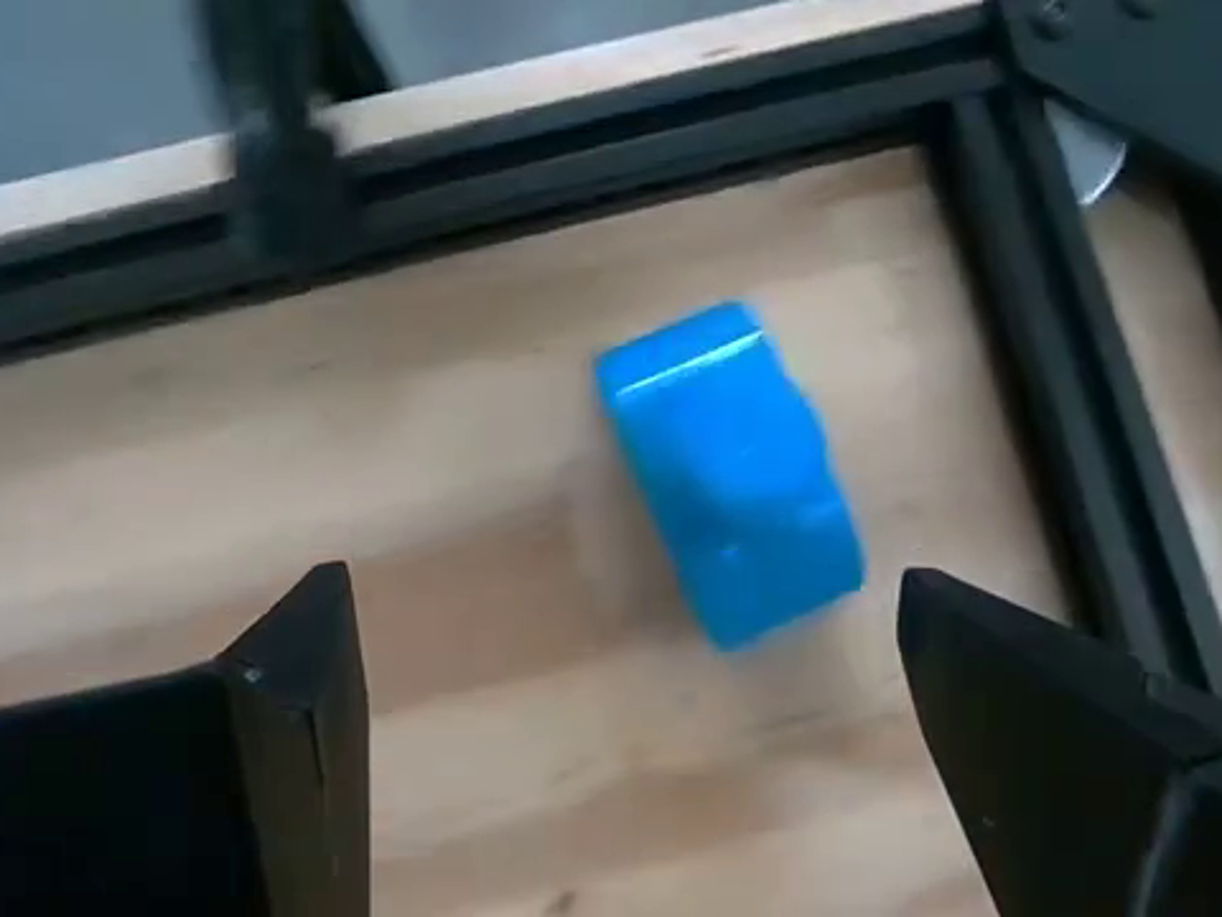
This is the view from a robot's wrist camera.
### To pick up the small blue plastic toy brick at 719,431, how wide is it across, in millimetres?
approximately 32 mm

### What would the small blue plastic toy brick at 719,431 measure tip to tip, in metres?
approximately 0.059 m

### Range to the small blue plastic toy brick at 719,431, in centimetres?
approximately 13.7 cm

